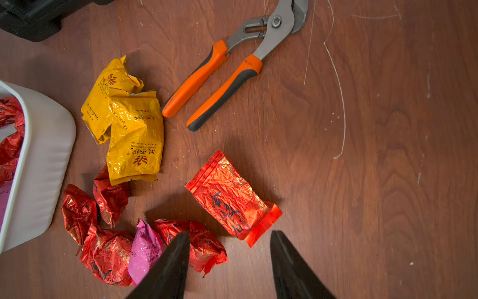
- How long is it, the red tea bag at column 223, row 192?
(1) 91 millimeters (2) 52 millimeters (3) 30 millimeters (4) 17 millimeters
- (1) 91 millimeters
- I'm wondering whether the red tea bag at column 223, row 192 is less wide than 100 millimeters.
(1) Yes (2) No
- (1) Yes
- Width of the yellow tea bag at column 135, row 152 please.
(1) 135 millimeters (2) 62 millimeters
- (2) 62 millimeters
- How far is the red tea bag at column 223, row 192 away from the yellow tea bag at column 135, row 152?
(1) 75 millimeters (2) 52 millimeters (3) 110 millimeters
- (3) 110 millimeters
